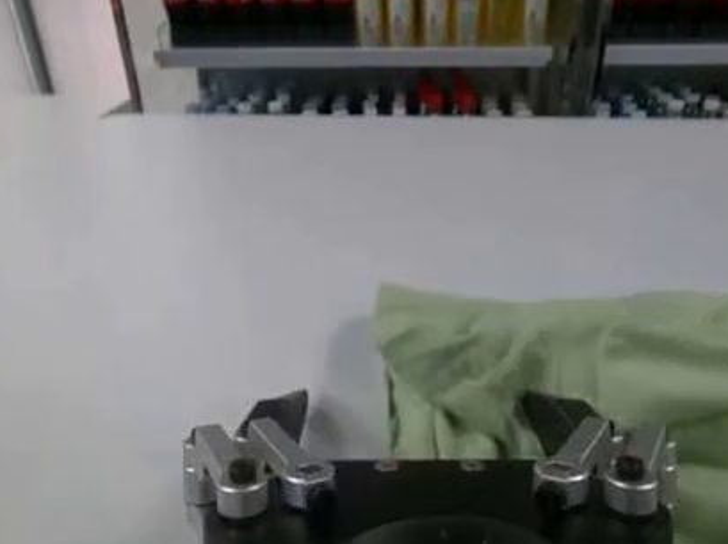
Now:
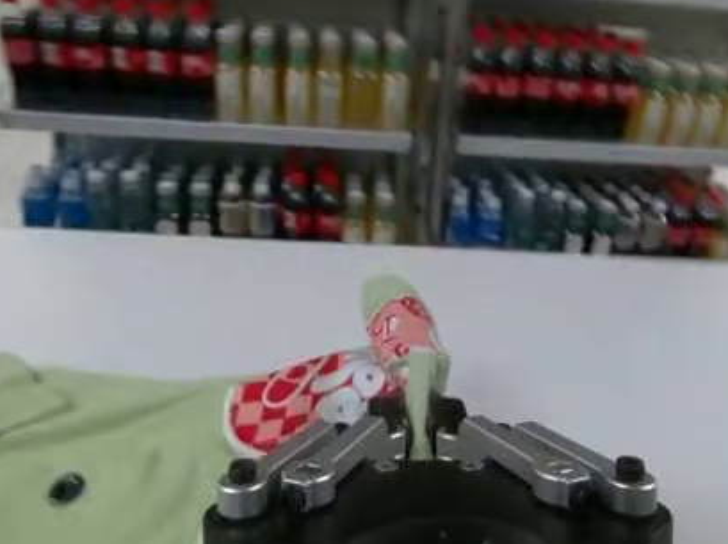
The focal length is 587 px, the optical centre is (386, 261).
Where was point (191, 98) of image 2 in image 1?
[333, 26]
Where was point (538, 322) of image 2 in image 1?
out of view
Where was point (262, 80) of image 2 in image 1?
[400, 1]
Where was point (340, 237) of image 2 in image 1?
hidden
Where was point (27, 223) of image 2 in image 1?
hidden
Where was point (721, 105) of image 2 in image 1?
out of view
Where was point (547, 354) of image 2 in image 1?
out of view
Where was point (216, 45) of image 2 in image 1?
out of view
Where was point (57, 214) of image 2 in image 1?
hidden
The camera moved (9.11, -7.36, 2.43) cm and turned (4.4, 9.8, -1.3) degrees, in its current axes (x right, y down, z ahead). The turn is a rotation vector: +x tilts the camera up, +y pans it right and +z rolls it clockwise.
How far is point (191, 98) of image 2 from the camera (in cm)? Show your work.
In image 1: (333, 26)
Lens distortion: small
With the camera's turn undone = (333, 26) rotated by (-4.4, -9.8, 1.3) degrees = (237, 69)
Parallax in x = 237 − 191 = 46 px
Pixels from centre = 237 − 386 = -149 px
Depth = (focal length × move right − pixels from centre × move ahead) / parallax = (587 × 9.11 − (-149) × 2.43) / 46 = (5347.57 − (-362.07)) / 46 = 5709.64 / 46 = 124.1 cm
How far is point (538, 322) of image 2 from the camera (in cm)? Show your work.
In image 1: out of view, so can't triangulate
Depth by eye ≈ 48.1 cm
